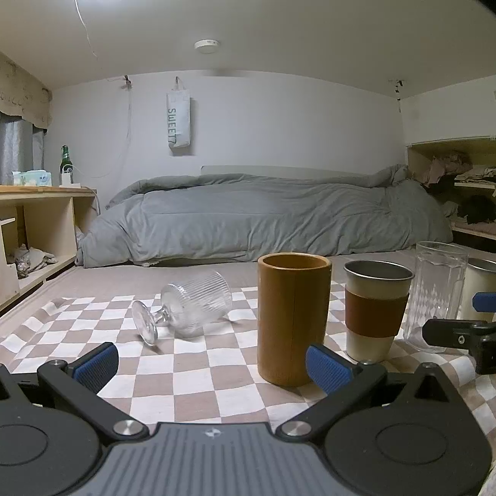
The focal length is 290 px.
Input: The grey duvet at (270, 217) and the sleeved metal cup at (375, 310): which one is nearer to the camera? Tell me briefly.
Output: The sleeved metal cup, it seems.
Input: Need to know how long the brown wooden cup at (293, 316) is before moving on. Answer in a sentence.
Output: My estimate is 13.7 centimetres.
